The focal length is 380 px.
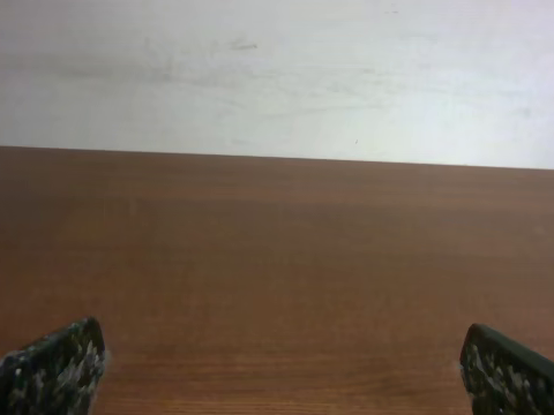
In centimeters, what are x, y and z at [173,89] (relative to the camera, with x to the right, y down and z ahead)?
(-15.8, -18.2, 58.2)

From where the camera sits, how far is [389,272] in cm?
38.7

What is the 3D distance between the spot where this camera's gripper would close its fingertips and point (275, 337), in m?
0.23

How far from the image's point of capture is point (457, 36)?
0.53 metres

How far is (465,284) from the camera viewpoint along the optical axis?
37.4 cm

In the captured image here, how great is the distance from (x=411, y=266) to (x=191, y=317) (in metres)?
0.23

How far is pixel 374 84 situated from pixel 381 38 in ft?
0.22

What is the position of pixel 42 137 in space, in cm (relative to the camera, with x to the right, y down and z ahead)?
(-38.5, -11.5, 62.6)

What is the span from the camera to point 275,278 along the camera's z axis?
1.224 ft

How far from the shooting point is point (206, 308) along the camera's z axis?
33.6cm

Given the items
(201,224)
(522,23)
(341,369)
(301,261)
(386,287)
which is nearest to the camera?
(341,369)

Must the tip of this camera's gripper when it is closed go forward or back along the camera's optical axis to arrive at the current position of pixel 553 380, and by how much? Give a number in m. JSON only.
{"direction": "back", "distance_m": 0.030}

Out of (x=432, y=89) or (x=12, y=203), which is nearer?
(x=12, y=203)

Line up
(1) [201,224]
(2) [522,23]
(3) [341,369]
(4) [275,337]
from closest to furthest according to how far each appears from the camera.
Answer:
(3) [341,369] → (4) [275,337] → (1) [201,224] → (2) [522,23]

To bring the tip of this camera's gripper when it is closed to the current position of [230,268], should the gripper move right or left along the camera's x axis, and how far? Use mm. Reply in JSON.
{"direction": "left", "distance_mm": 50}

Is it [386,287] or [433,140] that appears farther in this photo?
[433,140]

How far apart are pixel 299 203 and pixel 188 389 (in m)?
0.29

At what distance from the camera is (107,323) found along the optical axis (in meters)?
0.32

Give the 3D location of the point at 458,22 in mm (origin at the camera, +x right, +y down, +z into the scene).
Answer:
(260, -265, 523)

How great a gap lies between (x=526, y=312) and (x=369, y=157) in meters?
0.35

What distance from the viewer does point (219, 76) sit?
1.873 feet

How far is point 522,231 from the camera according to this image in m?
0.46

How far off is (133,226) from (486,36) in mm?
553

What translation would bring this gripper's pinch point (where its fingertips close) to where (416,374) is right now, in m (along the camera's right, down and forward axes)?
(0.104, 0.095, 0.188)

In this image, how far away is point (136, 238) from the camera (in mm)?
423

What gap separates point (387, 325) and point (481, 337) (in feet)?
0.83

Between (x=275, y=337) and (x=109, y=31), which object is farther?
(x=109, y=31)
